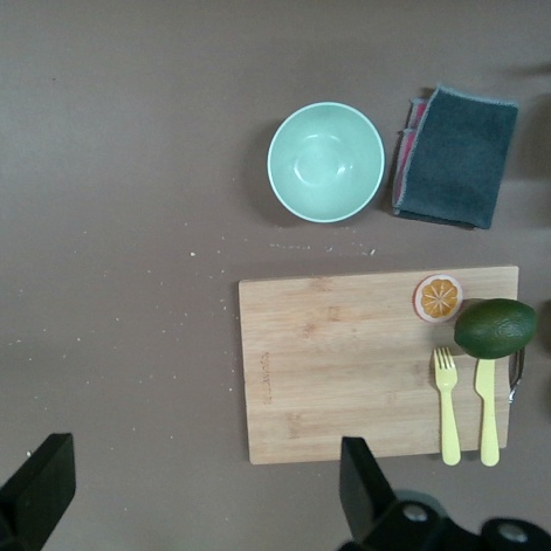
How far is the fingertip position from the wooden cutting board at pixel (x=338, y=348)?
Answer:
Approximately 0.398 m
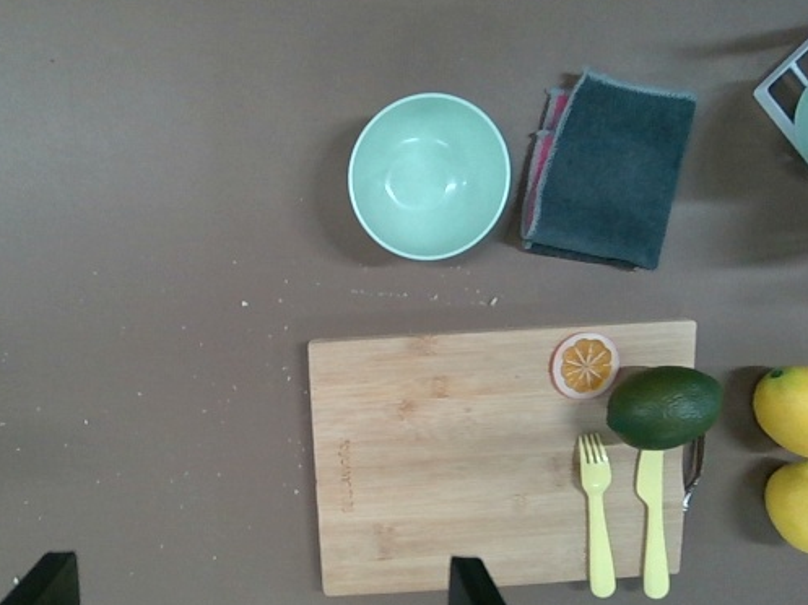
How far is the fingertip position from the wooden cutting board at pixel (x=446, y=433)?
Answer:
Approximately 0.399 m
